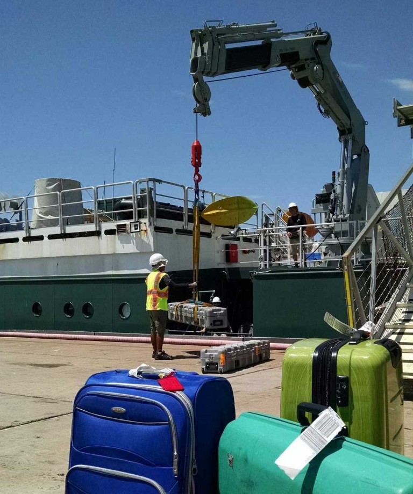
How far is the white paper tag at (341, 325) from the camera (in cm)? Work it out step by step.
Endpoints: (324, 315), (353, 333)
Physical size: about 22.7 cm
Apparent size = sqrt((353 - 324)^2 + (333 - 315)^2) = 34 px
Focal length: about 570 px
Depth = focal length * physical size / apparent size = 570 * 22.7 / 34 = 380.6 cm
